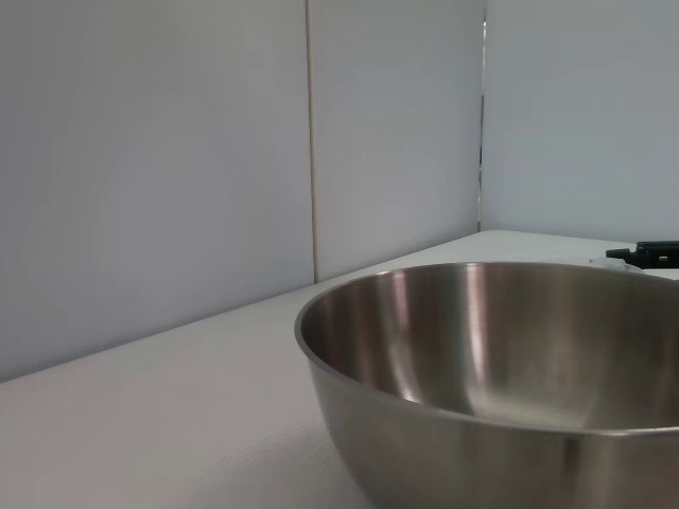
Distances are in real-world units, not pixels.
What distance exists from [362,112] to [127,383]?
1.387ft

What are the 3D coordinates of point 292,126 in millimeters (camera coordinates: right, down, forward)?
(-41, -135, 665)

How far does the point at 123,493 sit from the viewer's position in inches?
13.10

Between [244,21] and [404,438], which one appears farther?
[244,21]

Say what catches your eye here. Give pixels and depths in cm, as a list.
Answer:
- bowl (499,372): 39.9 cm

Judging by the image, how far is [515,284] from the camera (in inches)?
15.81

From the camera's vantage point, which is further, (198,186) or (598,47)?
(598,47)

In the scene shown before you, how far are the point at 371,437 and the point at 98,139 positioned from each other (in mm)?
367

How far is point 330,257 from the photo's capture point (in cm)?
73.8

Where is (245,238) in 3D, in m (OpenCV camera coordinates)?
(-0.085, -0.019, 0.636)

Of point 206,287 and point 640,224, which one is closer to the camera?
point 206,287

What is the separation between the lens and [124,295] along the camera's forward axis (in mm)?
546

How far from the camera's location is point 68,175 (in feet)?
1.63

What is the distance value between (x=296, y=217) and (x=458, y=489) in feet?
1.60

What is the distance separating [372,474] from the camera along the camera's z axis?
255mm

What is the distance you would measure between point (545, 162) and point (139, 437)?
728mm

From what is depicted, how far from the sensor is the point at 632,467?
0.20 metres

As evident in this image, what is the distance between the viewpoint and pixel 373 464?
0.822 feet
